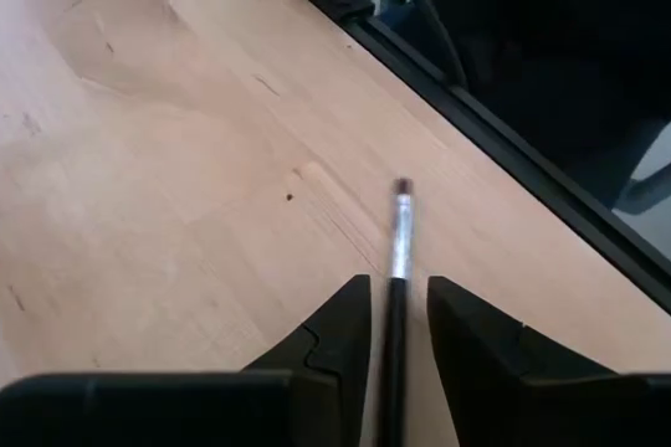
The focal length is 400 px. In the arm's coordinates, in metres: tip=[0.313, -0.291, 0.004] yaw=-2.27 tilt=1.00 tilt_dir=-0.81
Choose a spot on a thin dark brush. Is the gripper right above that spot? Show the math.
Thin dark brush: at (398, 260)
Where the gripper would land: (397, 303)
Error right in the picture: about 0.001 m
Error up in the picture: about 0.014 m
Picture right, in the arm's axes = (cos(yaw), sin(yaw)) = (cos(-2.27), sin(-2.27)) = (-0.644, -0.765)
Picture up, in the arm's axes = (-sin(yaw), cos(yaw)) = (0.765, -0.644)
Move = error right * picture right + error up * picture up = 0.001 * (-0.644, -0.765) + 0.014 * (0.765, -0.644) = (0.010, -0.010) m
Goal = tip + move = (0.313, -0.291) + (0.010, -0.010) = (0.323, -0.301) m
Distance to move = sqrt(0.010^2 + (-0.010)^2) = 0.014 m
Lined up (within 0.02 m)? 0.014 < 0.02, so yes
